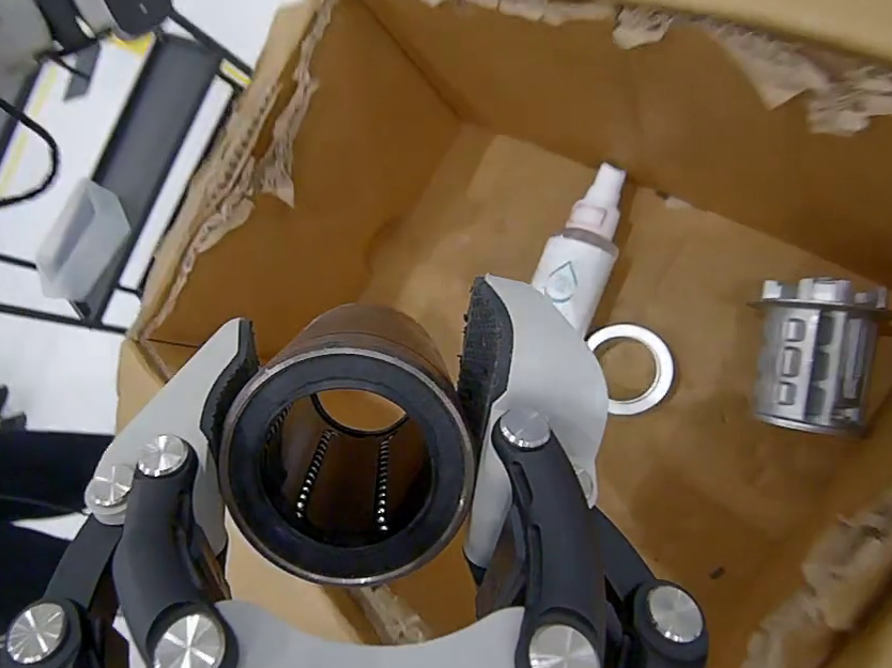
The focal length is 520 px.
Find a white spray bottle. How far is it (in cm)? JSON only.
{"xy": [586, 248], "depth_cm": 27.5}
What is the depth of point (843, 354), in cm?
20.0
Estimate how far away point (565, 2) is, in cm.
17.7
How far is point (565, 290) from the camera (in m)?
0.276
